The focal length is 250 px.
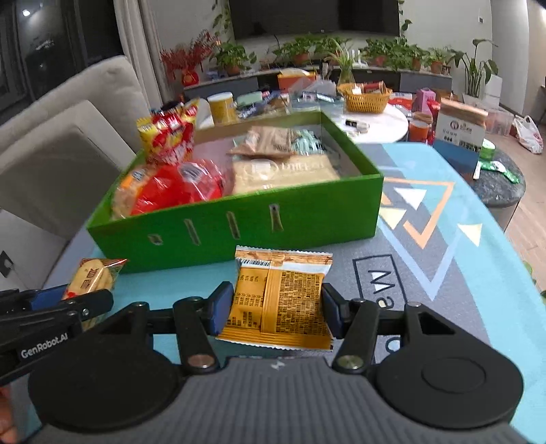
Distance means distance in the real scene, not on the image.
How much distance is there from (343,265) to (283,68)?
88.51 inches

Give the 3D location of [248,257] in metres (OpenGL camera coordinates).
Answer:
(-0.016, -0.018, -0.148)

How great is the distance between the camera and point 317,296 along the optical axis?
0.132m

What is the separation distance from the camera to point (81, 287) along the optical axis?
0.494ft

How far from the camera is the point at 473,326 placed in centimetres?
14.5

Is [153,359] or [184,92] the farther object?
[184,92]

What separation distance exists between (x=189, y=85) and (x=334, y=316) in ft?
7.953

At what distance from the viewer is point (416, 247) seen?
0.709ft

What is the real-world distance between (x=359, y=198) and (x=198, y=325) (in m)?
0.169

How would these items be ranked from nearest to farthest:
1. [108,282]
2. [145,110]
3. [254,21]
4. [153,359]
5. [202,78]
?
[153,359] < [108,282] < [145,110] < [254,21] < [202,78]

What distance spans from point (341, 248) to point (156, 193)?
7.32 inches

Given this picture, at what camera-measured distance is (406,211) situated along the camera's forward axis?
255mm

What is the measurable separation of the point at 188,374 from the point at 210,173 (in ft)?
0.704

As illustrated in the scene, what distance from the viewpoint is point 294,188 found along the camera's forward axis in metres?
0.191

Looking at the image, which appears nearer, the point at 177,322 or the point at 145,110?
the point at 177,322

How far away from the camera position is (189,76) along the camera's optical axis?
75.42 inches

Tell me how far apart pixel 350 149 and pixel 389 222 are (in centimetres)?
8.7

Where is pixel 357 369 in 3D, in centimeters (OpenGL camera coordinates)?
(2.0, -3.5, -5.3)

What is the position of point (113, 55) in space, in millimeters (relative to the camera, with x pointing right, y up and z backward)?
(-1332, 1409, -1408)

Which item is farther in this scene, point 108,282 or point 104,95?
point 104,95

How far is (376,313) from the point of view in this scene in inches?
3.23

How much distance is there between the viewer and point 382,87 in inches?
28.72

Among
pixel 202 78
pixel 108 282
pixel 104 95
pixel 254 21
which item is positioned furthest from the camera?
pixel 202 78
